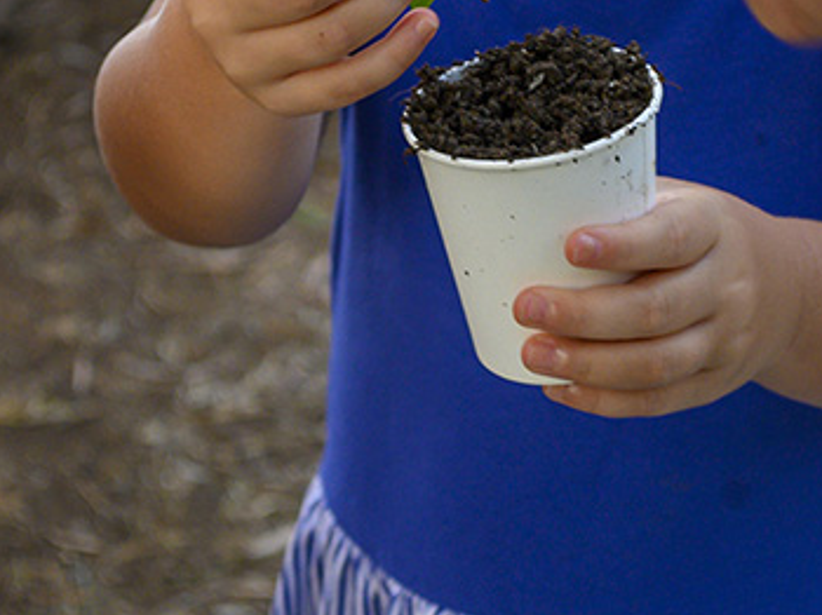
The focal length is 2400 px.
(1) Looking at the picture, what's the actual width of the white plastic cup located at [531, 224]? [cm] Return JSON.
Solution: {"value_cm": 7.6}
